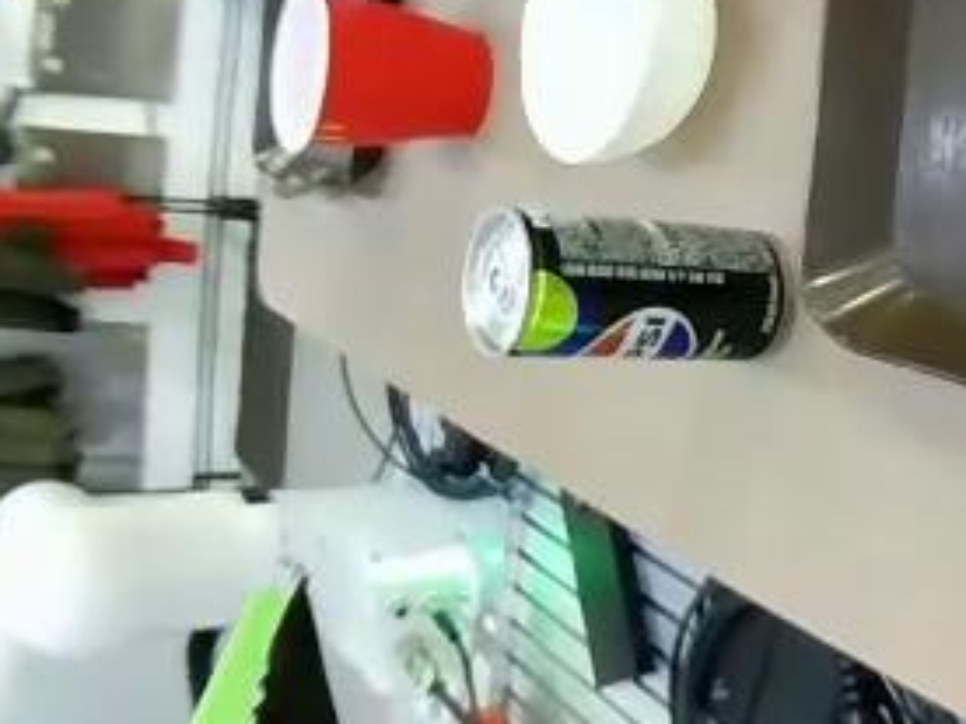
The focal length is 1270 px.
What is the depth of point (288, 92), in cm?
71.0
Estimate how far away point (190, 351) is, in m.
4.067
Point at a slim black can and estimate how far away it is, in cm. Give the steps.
Position in the image: (589, 281)
Edge pixels: (623, 354), (626, 221)
Size in pixels = sqrt((626 - 623)**2 + (354 - 221)**2) = 133 px
True size ~ 4.7 cm
Distance from the camera = focal length * true size / size in pixels = 1270 * 4.7 / 133 = 44.9 cm
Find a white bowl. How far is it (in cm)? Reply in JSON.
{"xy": [621, 15], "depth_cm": 50.2}
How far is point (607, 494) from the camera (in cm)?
59.4
